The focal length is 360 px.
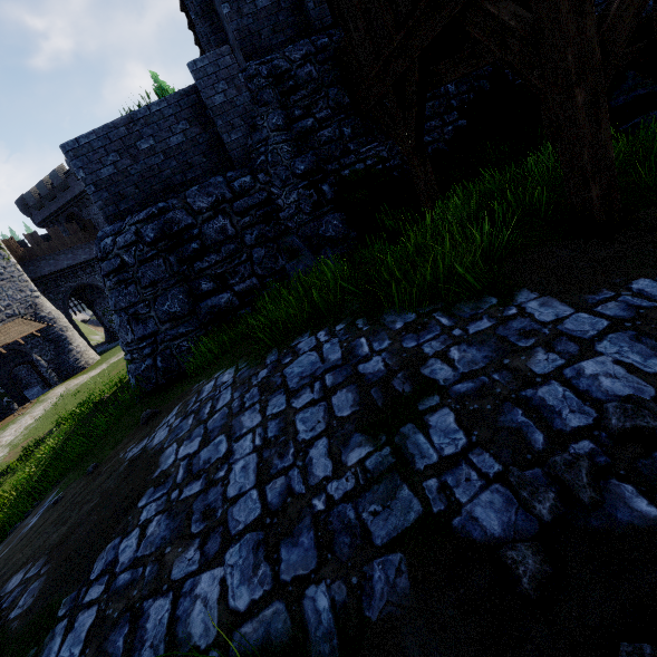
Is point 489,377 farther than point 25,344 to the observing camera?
No

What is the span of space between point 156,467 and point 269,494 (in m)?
1.70

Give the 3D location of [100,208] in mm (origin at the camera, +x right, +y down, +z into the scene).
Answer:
(-5324, -2819, 8351)

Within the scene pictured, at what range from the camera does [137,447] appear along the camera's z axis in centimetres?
473

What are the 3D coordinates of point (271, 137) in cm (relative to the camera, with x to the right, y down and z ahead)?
(-129, -434, 811)

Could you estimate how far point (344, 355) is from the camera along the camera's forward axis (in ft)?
11.5

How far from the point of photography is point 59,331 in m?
29.4

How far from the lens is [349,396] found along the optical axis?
9.78 ft

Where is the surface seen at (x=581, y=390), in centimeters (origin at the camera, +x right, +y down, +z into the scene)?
(152, 37, 214)

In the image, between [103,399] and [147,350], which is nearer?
[147,350]

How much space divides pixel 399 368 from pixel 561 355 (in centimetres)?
114

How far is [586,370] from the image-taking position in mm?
2230

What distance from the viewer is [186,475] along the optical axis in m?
3.20

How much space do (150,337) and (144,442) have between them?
3.72m

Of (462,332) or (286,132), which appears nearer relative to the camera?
(462,332)

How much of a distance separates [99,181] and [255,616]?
9.30 meters

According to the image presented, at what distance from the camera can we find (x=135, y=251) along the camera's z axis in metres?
7.69

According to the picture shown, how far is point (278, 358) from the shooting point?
162 inches

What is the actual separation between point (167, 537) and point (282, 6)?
10.9 m

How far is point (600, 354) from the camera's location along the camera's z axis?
7.54 feet

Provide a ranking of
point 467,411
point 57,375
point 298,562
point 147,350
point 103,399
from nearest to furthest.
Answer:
point 298,562 → point 467,411 → point 147,350 → point 103,399 → point 57,375

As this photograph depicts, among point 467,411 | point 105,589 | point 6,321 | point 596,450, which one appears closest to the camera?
point 596,450

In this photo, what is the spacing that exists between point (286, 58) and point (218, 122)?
2242mm
